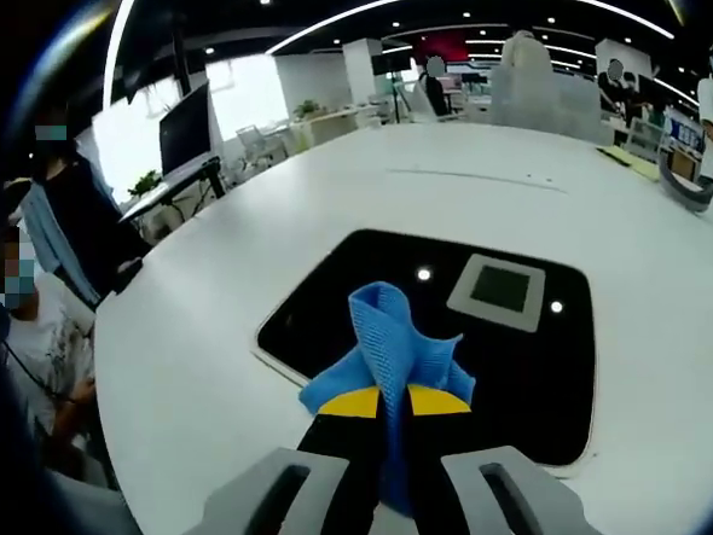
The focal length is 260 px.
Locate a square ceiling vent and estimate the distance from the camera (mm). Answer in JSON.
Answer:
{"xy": [502, 288], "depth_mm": 163}

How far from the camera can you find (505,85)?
658mm

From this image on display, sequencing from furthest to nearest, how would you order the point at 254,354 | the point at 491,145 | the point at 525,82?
1. the point at 525,82
2. the point at 491,145
3. the point at 254,354

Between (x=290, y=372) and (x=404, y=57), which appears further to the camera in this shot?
(x=404, y=57)

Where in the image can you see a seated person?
[34, 330]

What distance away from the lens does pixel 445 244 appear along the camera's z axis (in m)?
0.218

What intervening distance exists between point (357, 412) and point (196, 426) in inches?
5.60

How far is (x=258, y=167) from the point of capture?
3802 millimetres

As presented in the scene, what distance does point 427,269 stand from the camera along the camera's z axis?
19.8 centimetres

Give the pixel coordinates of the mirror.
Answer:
(342, 296)

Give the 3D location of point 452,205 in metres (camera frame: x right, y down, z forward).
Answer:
(0.113, -0.074, 0.283)

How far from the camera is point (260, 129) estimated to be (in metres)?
4.294

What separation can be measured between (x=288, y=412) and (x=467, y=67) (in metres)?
7.545

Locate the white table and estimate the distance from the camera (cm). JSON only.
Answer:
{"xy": [197, 341], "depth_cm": 20.0}

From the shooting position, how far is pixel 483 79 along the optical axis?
15.202ft

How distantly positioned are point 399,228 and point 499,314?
0.482ft

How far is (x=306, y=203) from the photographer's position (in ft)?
1.274

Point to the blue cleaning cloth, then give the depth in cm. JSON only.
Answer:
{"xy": [392, 341], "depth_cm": 11.9}

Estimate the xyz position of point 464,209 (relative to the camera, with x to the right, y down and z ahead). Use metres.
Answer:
(0.124, -0.068, 0.272)

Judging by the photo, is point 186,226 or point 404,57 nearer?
point 186,226

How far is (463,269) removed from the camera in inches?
7.39

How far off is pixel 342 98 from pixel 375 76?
3.654ft
